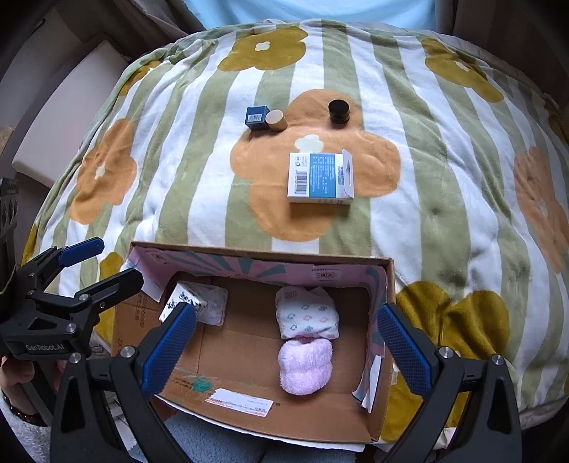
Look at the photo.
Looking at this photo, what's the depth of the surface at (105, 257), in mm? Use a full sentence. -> The surface at (105, 257) is at a depth of 357 millimetres.
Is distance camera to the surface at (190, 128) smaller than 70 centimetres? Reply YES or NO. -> YES
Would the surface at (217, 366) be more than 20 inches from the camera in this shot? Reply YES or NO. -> NO
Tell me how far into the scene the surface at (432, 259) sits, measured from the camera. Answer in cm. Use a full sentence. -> The surface at (432, 259) has a depth from the camera of 22.0 centimetres.
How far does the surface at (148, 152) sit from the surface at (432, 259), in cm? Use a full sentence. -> The distance separating the surface at (432, 259) and the surface at (148, 152) is roughly 57.6 centimetres.
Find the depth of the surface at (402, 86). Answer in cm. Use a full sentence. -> Looking through the camera, the surface at (402, 86) is about 30.4 centimetres away.
